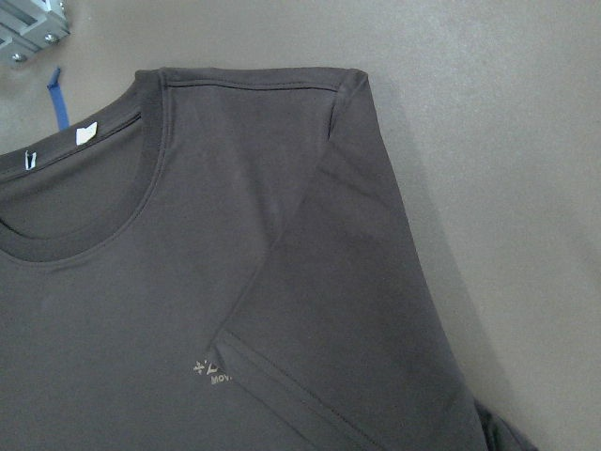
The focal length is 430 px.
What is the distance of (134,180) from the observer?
0.308 m

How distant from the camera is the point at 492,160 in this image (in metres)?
0.241

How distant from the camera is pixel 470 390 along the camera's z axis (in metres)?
0.230

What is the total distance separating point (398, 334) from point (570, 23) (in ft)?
0.642

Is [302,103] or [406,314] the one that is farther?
[302,103]

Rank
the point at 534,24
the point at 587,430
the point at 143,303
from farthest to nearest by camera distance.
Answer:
the point at 143,303 > the point at 534,24 > the point at 587,430

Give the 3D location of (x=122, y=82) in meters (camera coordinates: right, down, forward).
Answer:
(-0.133, -0.105, 0.322)

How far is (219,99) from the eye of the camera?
295mm

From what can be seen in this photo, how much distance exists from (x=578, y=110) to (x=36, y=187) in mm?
369

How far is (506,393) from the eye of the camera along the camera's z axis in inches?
8.87

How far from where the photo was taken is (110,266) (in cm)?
30.6

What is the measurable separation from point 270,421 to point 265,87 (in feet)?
0.686

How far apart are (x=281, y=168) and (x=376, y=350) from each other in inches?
4.88

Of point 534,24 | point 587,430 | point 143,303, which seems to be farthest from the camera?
point 143,303

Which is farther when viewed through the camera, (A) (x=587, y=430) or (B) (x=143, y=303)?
(B) (x=143, y=303)

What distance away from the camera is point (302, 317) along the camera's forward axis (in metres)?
0.259

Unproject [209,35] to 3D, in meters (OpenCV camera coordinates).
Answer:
(-0.064, -0.132, 0.305)

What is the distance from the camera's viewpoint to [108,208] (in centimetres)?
31.2

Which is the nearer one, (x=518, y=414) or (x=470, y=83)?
(x=518, y=414)

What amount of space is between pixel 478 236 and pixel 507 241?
15 mm

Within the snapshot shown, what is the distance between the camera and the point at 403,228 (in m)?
0.248

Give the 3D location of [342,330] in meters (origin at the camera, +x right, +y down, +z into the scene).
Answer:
(0.023, 0.061, 0.251)

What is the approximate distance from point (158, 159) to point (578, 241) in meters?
0.262
